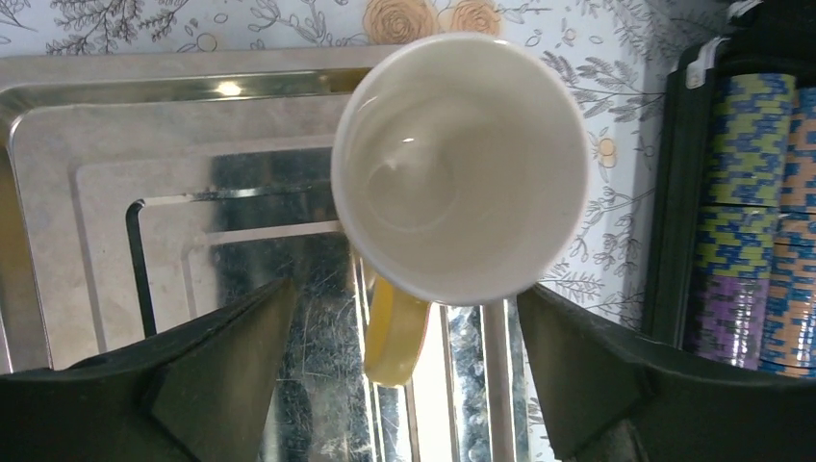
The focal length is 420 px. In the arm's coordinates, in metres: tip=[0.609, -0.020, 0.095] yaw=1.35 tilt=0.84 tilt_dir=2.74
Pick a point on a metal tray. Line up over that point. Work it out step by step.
Metal tray: pixel (168, 207)
Going straight down, the gripper lands at: (403, 287)
Offset right in the image ≈ -0.103 m
Offset up in the image ≈ 0.029 m
Image right, in the arm's axes = (cos(yaw), sin(yaw)) = (cos(1.35), sin(1.35)) = (0.219, 0.976)
Image up, in the arm's axes = (-sin(yaw), cos(yaw)) = (-0.976, 0.219)
Move = offset right × image right + offset up × image up = -0.103 × (0.219, 0.976) + 0.029 × (-0.976, 0.219) = (-0.051, -0.094) m
Target = tip + move = (0.609, -0.020) + (-0.051, -0.094) = (0.558, -0.114) m
Distance to move = √((-0.051)² + (-0.094)²) = 0.107 m
Lined up already (within 0.02 m)? 0.107 ≥ 0.02, so no
